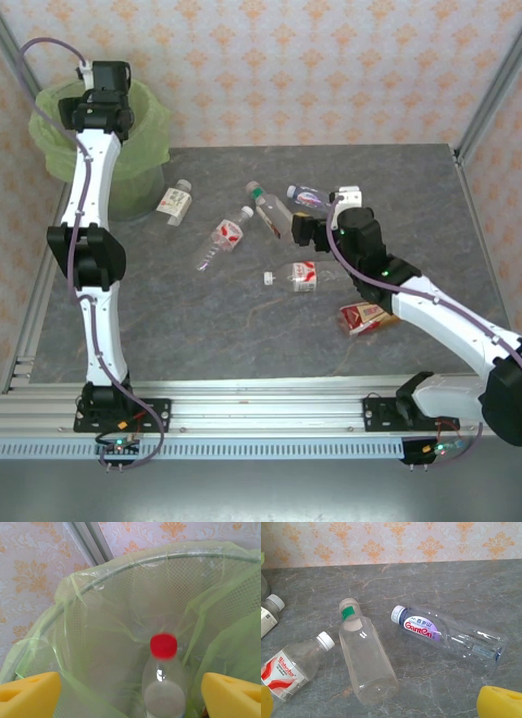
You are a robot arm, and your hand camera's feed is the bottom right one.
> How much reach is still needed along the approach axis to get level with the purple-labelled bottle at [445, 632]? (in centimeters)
I'd say 20.0 cm.
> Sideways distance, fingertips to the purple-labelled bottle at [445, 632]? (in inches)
Close to 4.2 in to the right.
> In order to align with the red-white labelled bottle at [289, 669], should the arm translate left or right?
The answer is left.
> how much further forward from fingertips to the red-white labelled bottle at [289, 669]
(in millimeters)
Estimated 177 mm.
